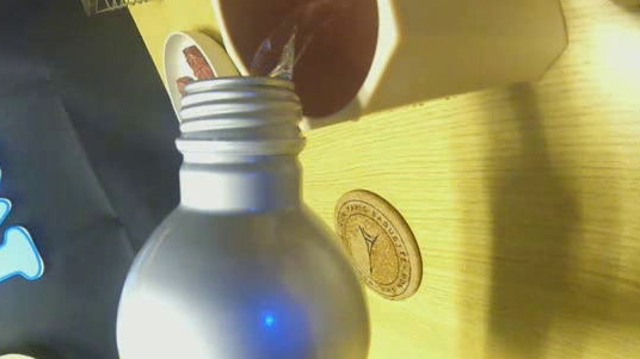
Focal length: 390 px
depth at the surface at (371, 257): 0.334 metres
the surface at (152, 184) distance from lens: 0.668 metres
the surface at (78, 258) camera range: 0.594 metres
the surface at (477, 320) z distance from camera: 0.252 metres
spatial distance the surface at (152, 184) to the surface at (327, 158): 0.447 metres
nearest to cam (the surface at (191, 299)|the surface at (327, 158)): the surface at (191, 299)
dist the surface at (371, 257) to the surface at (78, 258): 0.547 metres
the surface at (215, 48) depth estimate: 0.390 metres
